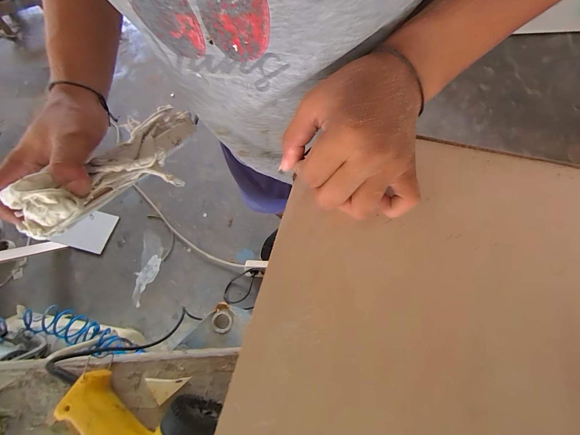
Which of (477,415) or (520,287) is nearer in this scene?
(477,415)

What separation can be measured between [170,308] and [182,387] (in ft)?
3.073

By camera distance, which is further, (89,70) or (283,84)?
(89,70)

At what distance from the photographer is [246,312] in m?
1.143

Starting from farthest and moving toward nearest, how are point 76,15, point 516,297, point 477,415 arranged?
point 76,15 → point 516,297 → point 477,415

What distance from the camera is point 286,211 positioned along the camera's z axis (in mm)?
230

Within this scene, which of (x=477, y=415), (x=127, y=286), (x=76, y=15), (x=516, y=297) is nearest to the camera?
(x=477, y=415)

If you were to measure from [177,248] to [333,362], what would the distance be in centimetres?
121.1

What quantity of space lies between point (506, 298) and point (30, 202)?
1.216ft

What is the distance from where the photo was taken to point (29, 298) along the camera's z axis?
3.854 feet

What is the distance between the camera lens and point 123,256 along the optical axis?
1.280m

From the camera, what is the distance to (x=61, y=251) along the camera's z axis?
50.51 inches

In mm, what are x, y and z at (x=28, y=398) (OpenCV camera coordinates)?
(-316, 218, 340)

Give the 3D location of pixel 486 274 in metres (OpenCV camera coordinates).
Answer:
(0.146, 0.042, 0.209)

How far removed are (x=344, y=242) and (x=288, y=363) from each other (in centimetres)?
9.4

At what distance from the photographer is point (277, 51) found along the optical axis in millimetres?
208

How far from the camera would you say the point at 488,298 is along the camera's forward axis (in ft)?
0.667

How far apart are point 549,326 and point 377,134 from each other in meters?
0.176

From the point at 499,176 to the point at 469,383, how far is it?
16.1 cm

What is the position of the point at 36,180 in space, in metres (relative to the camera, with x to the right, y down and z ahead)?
(-0.223, -0.032, 0.247)

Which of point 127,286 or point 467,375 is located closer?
point 467,375

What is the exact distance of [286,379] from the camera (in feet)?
0.612

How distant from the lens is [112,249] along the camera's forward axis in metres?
1.289
